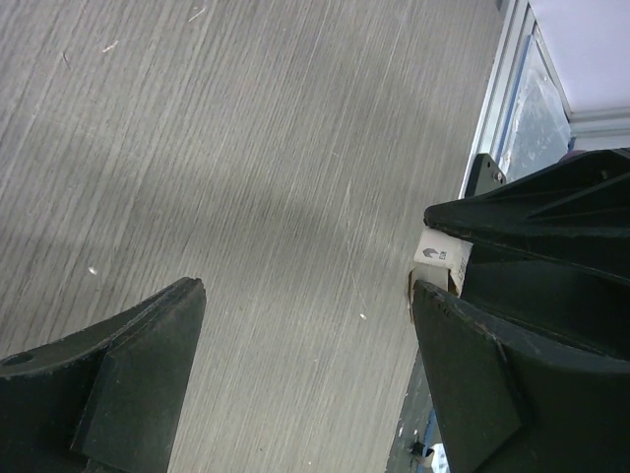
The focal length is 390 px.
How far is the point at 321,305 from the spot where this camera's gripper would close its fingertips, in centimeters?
12.1

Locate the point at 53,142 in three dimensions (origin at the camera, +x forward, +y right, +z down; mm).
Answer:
(151, -104, -38)

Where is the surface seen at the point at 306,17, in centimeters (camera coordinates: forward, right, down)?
(23.2, -0.6, -13.3)

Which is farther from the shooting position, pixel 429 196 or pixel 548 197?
pixel 429 196

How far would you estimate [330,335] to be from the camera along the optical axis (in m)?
0.28

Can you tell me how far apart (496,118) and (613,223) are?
12.83 inches

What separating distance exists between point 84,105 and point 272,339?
0.16m

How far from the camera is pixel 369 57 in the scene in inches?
10.82

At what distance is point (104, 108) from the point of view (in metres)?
0.16

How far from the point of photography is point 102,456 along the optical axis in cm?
7.7

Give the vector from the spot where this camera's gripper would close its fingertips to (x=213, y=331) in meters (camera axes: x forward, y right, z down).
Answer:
(0.061, -0.053, 0.032)

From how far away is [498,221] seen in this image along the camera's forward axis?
15.3 centimetres

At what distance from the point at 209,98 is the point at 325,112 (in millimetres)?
83

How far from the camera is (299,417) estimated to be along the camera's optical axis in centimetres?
26.4

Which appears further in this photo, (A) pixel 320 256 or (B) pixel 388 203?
(B) pixel 388 203

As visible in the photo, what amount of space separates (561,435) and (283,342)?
0.20 metres

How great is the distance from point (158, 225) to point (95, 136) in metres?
0.05

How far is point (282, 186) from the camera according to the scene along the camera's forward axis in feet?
0.76

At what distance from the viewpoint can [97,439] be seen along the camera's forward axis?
0.07m

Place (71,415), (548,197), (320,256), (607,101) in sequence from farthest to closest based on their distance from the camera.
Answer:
(607,101) > (320,256) > (548,197) > (71,415)

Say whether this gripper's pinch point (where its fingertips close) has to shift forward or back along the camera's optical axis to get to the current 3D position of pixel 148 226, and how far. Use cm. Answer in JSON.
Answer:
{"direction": "forward", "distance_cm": 3.1}

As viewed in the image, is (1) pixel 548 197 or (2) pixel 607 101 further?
(2) pixel 607 101

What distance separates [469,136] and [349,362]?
10.02 inches

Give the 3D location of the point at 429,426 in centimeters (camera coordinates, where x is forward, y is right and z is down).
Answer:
(39.0, 11.6, 19.1)

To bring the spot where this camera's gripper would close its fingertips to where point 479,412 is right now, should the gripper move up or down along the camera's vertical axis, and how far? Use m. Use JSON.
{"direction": "down", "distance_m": 0.022}

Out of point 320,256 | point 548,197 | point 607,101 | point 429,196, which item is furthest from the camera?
point 607,101

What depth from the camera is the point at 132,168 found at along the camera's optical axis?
0.17 m
